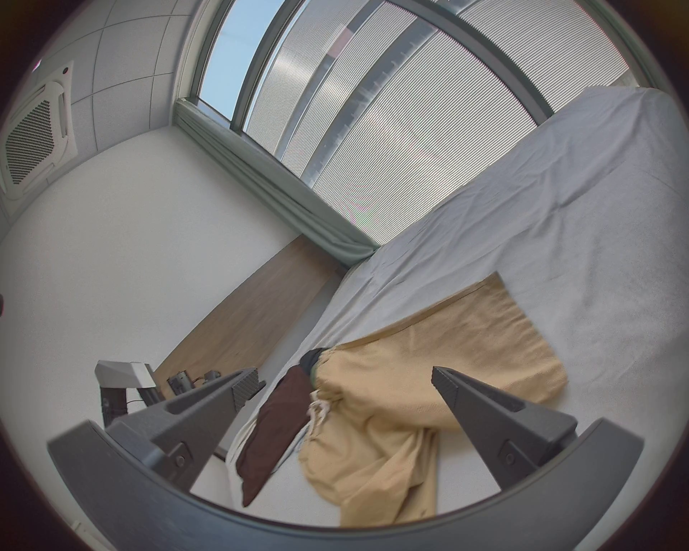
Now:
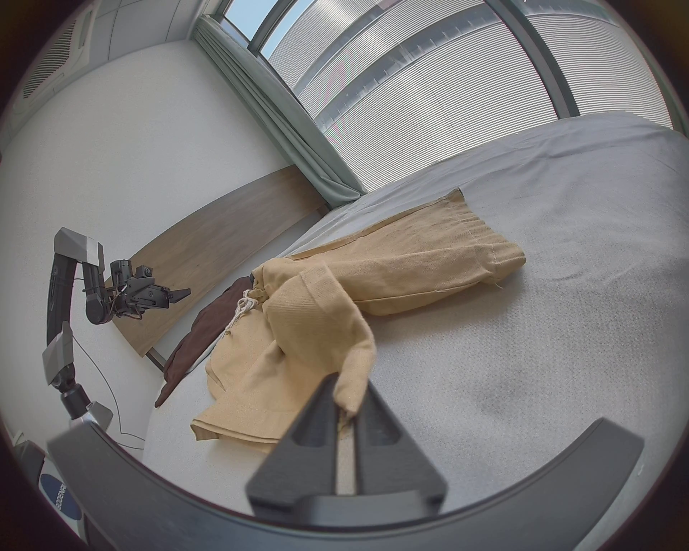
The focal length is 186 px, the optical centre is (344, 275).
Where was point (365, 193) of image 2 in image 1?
[377, 247]
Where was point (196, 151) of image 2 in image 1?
[208, 240]
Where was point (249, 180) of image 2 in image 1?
[265, 259]
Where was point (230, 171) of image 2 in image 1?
[246, 254]
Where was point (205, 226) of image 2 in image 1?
[235, 314]
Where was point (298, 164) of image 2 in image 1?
[307, 233]
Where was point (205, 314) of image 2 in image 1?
[269, 413]
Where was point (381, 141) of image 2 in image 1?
[380, 195]
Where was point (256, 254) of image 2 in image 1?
[289, 330]
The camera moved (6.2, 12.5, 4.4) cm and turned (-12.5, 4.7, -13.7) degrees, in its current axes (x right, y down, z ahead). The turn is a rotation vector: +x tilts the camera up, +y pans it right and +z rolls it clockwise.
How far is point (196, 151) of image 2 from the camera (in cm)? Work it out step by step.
Same point in image 1: (208, 240)
Lens distortion: too large to triangulate
Estimated depth: about 83.6 cm
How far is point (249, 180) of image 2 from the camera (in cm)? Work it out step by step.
Same point in image 1: (265, 259)
Lens distortion: too large to triangulate
Estimated depth: about 105.8 cm
